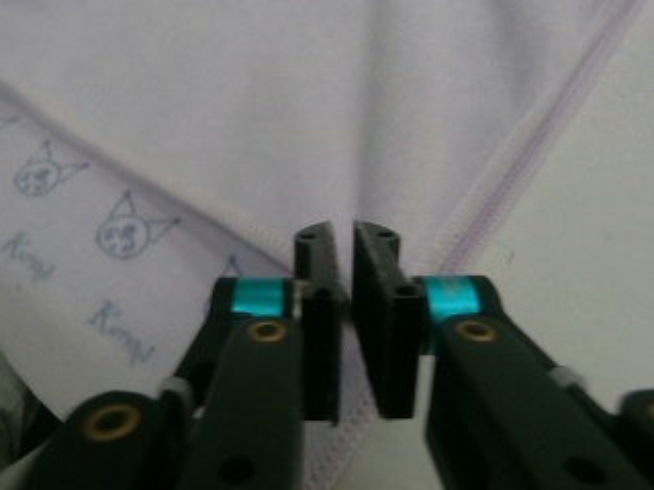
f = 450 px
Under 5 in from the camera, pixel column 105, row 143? No
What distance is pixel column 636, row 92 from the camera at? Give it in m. 0.18 m
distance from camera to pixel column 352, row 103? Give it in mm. 179 mm
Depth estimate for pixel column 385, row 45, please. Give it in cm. 19 cm
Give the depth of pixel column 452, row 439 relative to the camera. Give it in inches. 3 in
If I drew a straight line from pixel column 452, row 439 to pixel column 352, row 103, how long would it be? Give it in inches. 6 in
